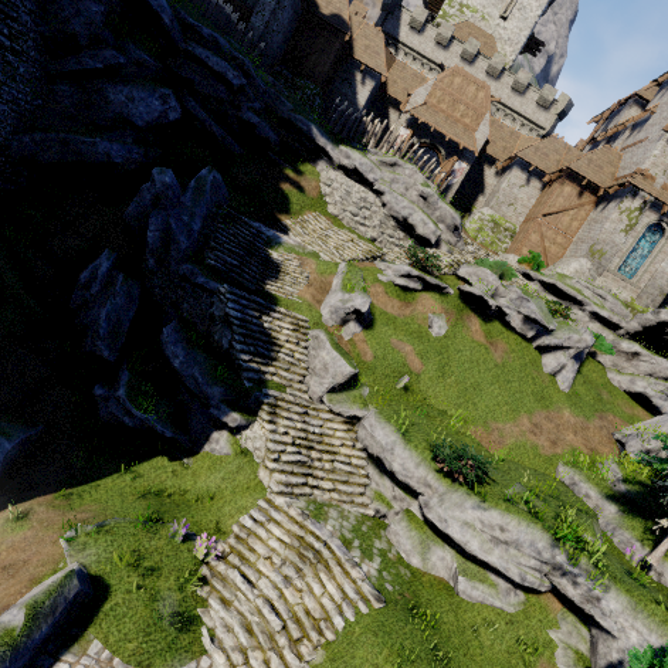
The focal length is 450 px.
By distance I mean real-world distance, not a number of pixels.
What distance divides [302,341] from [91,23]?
47.2 ft

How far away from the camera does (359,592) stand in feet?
36.2

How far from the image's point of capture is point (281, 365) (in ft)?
54.7

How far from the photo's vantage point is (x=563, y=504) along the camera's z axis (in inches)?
579

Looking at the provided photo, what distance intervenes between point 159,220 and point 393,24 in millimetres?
41386

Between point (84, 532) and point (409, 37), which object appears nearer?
point (84, 532)

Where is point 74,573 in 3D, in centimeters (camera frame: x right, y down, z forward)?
(-507, 469, 864)

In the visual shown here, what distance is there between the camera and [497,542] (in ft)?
39.9

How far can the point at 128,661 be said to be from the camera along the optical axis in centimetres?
862

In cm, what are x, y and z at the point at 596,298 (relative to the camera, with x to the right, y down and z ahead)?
(1629, -213, 2831)

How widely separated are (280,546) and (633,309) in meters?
28.6

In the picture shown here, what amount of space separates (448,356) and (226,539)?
42.0 feet

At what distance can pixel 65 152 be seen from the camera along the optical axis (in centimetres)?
1847

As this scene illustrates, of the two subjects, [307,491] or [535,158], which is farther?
[535,158]

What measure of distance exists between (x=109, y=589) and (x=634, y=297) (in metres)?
33.0

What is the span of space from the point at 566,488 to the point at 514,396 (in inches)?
204

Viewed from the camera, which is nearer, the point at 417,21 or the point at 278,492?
the point at 278,492

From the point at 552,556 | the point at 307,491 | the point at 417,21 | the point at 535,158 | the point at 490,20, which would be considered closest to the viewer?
the point at 552,556

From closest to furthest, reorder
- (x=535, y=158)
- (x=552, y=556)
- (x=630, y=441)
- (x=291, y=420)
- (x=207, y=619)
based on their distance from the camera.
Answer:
(x=207, y=619) < (x=552, y=556) < (x=291, y=420) < (x=630, y=441) < (x=535, y=158)

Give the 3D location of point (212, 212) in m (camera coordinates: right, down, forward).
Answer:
(-5.38, -5.32, 20.32)

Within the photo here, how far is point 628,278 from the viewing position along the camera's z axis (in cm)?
3014

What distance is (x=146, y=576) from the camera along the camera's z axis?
33.5ft

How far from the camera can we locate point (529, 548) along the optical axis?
11.9 meters
